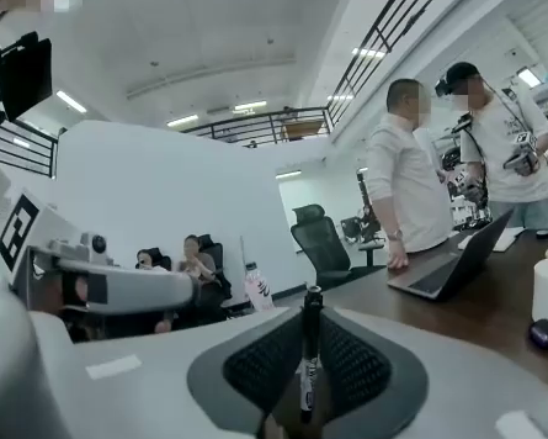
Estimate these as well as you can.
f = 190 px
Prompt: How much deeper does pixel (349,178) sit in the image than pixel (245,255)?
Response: 2.2 meters

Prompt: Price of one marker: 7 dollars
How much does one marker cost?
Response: 7 dollars

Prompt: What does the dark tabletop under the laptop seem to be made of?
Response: Wood or wood laminate

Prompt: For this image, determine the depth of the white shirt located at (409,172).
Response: 0.7 meters

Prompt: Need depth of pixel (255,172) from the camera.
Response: 2.6 meters

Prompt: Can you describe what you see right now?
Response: Your gripper is holding a slim, dark pen-like object above a table, with two people standing near an open laptop on the right, others seated in the background, and an empty office chair by a white wall.

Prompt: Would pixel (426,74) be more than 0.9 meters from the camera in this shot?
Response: Yes

